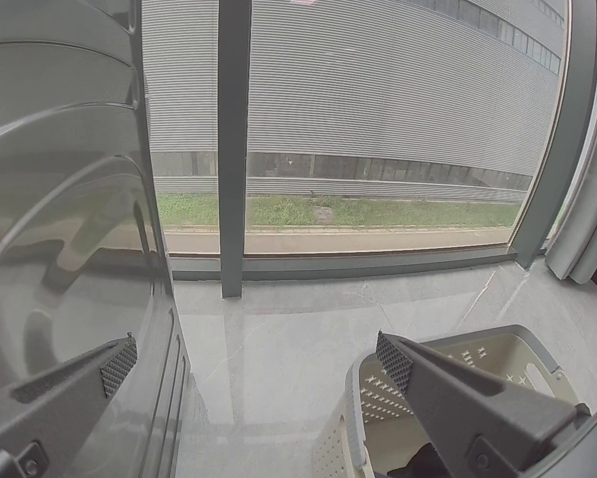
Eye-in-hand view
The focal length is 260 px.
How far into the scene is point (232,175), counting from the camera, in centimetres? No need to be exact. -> 59 centimetres
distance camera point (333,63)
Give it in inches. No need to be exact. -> 25 inches
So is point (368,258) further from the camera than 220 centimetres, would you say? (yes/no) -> no
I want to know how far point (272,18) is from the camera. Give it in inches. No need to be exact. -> 21 inches
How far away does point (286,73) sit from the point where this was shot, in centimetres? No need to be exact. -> 62 centimetres
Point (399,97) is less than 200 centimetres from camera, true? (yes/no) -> yes
